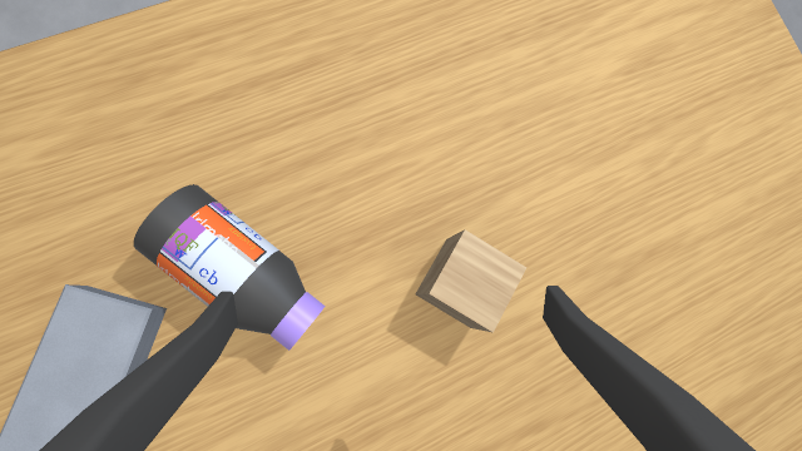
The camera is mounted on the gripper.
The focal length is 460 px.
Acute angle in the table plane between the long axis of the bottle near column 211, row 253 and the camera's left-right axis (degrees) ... 38°
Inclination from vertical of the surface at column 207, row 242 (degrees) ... 80°
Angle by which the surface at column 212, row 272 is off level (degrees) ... 15°
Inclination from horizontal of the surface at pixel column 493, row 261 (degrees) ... 0°
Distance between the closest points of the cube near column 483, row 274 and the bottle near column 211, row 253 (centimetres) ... 5.5 cm
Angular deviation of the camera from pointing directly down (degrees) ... 13°
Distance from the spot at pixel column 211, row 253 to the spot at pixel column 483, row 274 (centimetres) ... 14.2 cm
